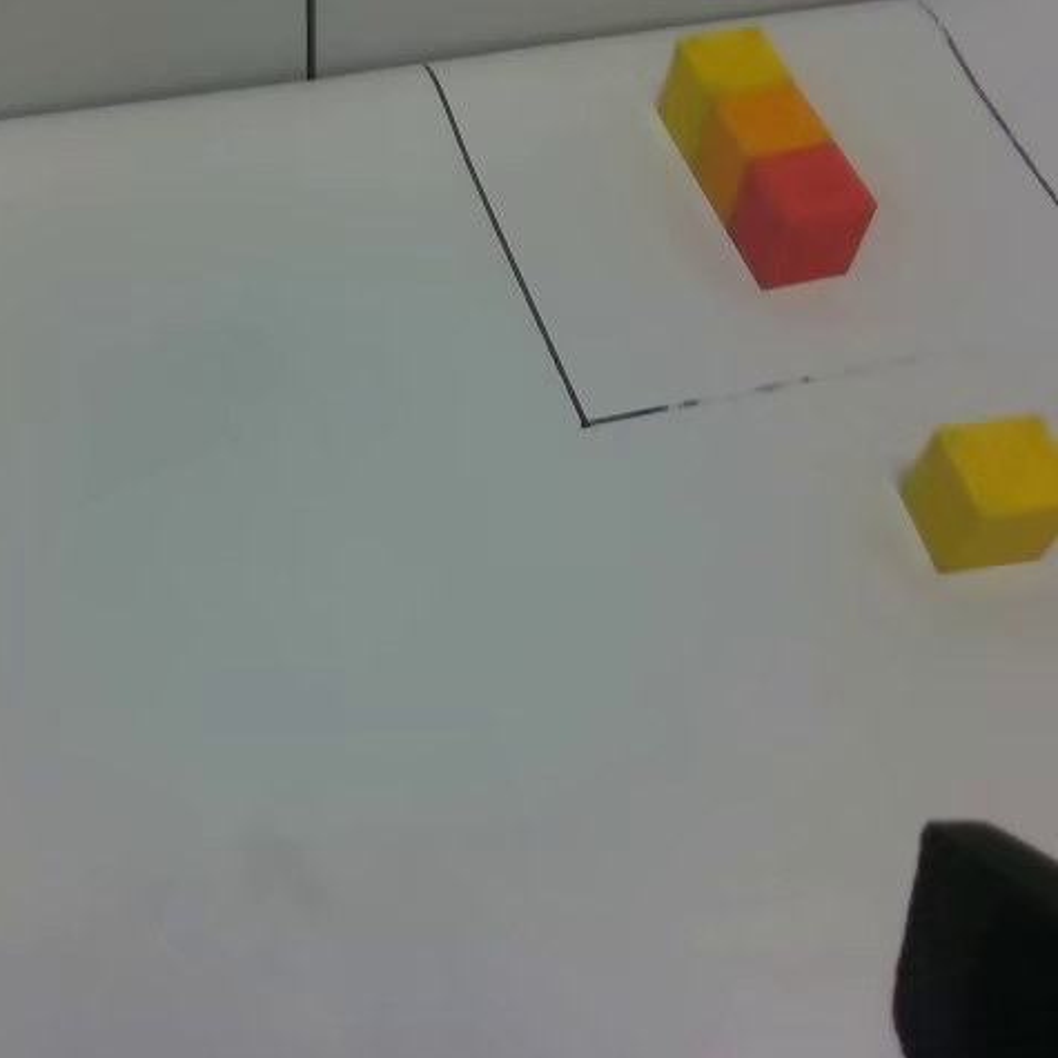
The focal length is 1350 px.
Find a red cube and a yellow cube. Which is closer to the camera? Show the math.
Red cube: pixel (802, 212), depth ≈ 55.3 cm
Yellow cube: pixel (981, 491), depth ≈ 47.3 cm
Depths: 47.3 < 55.3
Answer: yellow cube
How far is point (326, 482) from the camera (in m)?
0.522
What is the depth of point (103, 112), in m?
0.645
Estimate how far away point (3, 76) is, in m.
0.630
